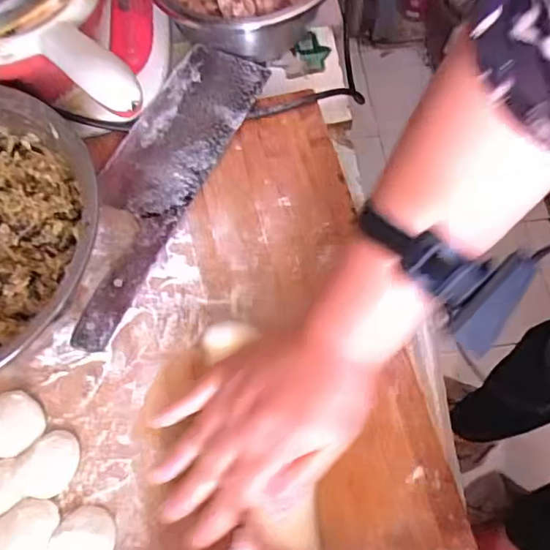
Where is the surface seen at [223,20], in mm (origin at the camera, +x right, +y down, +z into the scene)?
(-47, -232, 514)

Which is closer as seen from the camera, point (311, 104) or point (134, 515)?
point (134, 515)

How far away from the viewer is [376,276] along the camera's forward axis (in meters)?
0.336

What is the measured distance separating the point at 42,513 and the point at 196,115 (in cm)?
35.6

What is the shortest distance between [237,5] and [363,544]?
0.461 m

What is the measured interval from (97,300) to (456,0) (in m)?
1.338

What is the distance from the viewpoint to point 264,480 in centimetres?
34.7

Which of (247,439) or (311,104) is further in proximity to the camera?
(311,104)

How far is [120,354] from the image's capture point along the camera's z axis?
446 mm

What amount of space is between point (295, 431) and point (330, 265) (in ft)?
0.531

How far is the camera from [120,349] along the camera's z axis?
0.447 metres

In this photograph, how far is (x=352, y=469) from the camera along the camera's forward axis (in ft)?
1.326

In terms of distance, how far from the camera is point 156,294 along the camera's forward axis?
464 millimetres

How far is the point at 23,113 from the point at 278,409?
30.8cm

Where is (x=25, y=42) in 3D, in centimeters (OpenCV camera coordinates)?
(-19.0, -17.7, 42.9)

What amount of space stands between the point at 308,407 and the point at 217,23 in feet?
1.177

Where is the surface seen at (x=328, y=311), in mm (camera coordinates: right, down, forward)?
(33, 23, 348)

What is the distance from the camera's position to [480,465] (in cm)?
117.3

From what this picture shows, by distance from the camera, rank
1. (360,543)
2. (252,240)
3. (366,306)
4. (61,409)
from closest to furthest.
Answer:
1. (366,306)
2. (360,543)
3. (61,409)
4. (252,240)

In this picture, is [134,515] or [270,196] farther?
[270,196]

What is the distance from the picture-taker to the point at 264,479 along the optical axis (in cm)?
34.7

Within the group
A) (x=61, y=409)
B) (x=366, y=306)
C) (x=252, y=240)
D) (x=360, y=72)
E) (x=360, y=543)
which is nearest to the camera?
(x=366, y=306)

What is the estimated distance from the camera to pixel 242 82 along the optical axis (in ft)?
1.782
